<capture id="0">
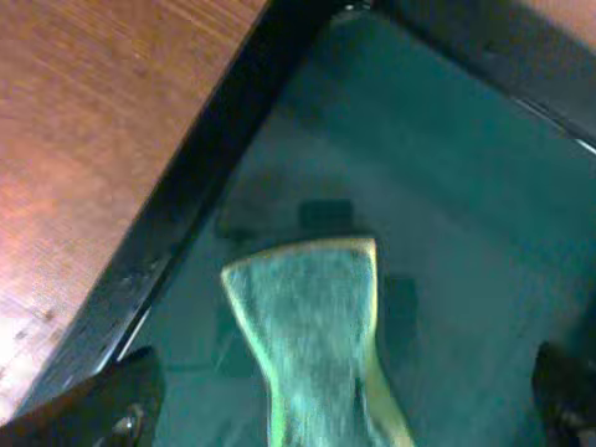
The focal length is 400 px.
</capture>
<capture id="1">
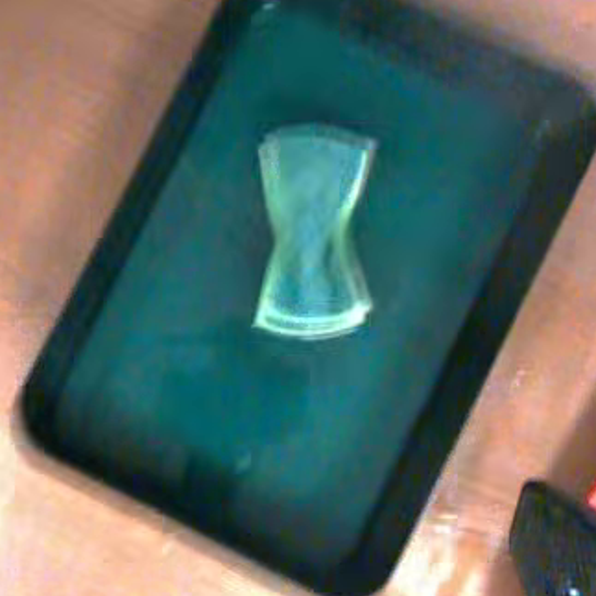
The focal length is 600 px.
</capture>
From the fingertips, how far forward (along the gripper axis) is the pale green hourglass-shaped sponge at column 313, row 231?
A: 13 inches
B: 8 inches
B: 8 inches
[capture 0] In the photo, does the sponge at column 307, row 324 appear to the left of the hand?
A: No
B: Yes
B: Yes
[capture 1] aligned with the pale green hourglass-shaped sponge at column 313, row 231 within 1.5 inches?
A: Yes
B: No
B: No
